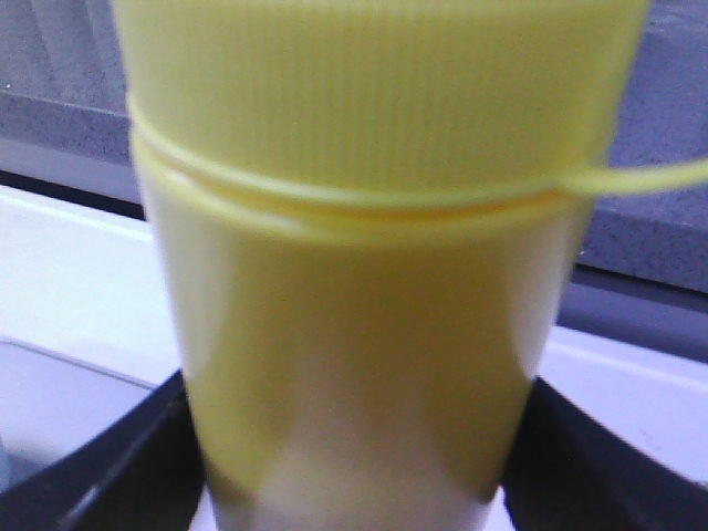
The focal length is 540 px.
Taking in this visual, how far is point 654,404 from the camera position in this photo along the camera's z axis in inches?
12.39

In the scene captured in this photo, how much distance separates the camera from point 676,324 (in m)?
0.34

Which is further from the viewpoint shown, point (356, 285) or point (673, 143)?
point (673, 143)

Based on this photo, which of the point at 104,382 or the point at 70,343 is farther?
the point at 70,343

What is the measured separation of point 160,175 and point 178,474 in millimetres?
47

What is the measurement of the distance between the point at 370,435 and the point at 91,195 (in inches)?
18.04

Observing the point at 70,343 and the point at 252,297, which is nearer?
the point at 252,297

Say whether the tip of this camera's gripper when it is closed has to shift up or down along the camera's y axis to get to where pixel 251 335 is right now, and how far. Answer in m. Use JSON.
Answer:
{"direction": "up", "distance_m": 0.022}

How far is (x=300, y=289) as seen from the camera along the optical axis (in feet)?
0.20

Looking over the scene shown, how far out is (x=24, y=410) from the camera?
25.6 cm

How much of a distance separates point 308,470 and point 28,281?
0.39 m

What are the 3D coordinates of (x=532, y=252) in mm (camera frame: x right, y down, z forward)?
(23, 0, 68)

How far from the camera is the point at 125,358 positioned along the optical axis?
0.33 m

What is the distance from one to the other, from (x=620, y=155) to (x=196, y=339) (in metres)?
0.36

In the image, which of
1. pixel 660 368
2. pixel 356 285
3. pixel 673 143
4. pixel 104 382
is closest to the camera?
pixel 356 285

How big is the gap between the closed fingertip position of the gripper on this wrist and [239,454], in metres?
0.04

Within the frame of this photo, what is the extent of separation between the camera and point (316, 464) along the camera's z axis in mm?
74

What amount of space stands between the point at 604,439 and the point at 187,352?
0.06m

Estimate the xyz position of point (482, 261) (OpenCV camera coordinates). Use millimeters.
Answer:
(15, 1, 63)

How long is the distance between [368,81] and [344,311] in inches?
0.98

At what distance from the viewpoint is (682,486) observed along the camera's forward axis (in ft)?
0.22

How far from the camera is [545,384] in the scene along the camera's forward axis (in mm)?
92

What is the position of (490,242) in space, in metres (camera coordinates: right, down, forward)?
(0.016, -0.001, 0.063)

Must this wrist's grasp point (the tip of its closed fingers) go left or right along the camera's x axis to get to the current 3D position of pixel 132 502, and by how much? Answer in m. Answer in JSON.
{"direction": "left", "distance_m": 0.031}

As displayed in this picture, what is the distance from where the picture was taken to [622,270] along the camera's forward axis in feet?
1.05

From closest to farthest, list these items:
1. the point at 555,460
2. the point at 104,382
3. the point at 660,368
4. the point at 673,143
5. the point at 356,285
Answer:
1. the point at 356,285
2. the point at 555,460
3. the point at 104,382
4. the point at 660,368
5. the point at 673,143

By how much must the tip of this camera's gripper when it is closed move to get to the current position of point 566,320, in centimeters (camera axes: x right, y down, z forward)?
(14.4, 1.4, 25.6)
